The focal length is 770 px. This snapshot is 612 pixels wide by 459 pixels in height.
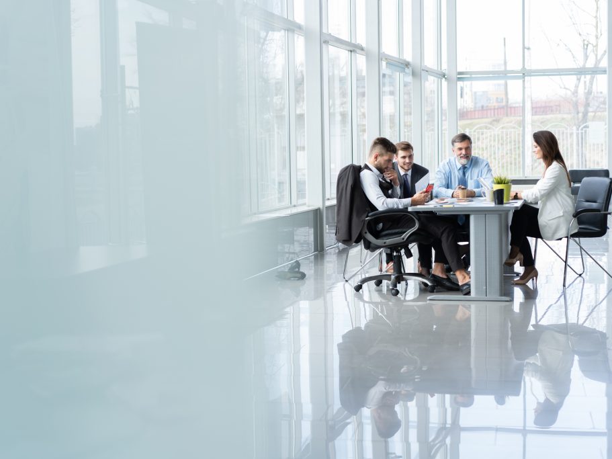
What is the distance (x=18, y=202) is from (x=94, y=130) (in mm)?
631

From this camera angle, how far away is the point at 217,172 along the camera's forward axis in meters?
1.88

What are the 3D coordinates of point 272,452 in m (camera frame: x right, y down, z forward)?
(-0.12, 0.79, 2.72)

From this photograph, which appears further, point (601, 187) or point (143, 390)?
point (601, 187)

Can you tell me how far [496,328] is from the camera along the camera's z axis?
185 inches

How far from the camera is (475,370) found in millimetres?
3748

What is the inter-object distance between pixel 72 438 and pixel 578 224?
528 cm

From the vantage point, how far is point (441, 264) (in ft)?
21.0

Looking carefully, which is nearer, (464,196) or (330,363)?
(330,363)

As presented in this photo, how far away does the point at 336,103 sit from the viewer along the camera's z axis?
31.7 feet

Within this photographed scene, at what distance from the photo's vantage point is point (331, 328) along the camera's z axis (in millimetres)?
4767

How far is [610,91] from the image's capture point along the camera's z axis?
14914mm

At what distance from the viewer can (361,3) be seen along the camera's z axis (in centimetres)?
1041

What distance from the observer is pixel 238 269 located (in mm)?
2034

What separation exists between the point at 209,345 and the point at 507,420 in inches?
57.9

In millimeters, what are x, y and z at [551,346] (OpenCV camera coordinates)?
(1359, 646, 4240)

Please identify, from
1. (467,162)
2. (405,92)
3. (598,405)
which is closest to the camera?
(598,405)

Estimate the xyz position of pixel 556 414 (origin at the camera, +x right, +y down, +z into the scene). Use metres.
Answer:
(1.01, 0.75, 3.09)

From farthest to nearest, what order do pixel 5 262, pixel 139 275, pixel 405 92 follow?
pixel 405 92 > pixel 139 275 > pixel 5 262

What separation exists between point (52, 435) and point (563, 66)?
1592cm

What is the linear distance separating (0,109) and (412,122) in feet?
39.9

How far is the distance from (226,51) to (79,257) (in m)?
0.64

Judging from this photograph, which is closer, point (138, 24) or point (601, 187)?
point (138, 24)
